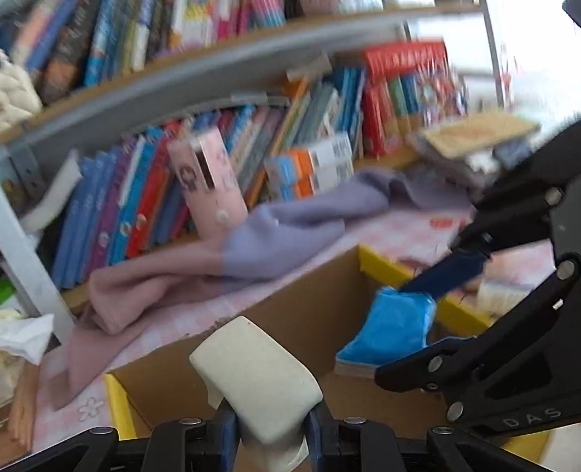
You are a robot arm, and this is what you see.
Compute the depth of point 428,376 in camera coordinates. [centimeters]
14.5 cm.
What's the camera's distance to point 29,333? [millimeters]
396 mm.
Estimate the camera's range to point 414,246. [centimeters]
54.2 cm.
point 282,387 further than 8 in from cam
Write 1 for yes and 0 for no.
0
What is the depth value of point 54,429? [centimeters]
38.4 cm.
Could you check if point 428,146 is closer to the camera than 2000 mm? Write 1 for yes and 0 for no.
1
